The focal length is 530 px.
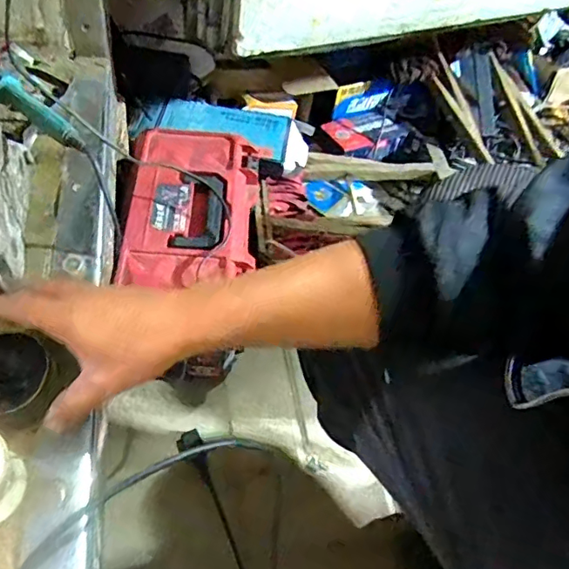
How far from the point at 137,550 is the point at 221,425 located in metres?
0.187

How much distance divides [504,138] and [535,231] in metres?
0.962

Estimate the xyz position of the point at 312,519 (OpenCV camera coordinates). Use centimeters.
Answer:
(3.1, 29.2, 67.5)

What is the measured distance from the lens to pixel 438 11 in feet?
2.557

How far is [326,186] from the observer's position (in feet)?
3.375

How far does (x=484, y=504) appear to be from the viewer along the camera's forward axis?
38.7 cm

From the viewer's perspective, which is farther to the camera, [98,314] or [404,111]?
[404,111]

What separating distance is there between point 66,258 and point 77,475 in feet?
0.648

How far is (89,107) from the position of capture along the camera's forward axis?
1.995 ft

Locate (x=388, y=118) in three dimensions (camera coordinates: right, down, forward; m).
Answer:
(0.209, -0.345, 1.136)

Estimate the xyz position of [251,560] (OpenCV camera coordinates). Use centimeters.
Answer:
(-4.0, 31.7, 61.4)

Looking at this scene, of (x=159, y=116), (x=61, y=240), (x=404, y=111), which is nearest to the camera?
(x=61, y=240)

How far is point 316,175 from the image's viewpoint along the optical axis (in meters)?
1.024

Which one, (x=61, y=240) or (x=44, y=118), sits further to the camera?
(x=61, y=240)

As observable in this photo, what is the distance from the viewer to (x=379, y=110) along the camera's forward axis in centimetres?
116.4

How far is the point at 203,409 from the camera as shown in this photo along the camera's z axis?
0.738m

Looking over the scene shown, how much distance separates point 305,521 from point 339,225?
47.2cm

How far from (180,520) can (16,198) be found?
0.428 metres

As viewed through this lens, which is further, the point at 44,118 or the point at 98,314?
the point at 44,118

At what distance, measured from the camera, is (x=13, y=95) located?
439 millimetres

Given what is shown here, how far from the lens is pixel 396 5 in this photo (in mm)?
737

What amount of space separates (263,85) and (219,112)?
16.5cm

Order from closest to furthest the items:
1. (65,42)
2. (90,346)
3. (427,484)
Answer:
1. (90,346)
2. (427,484)
3. (65,42)
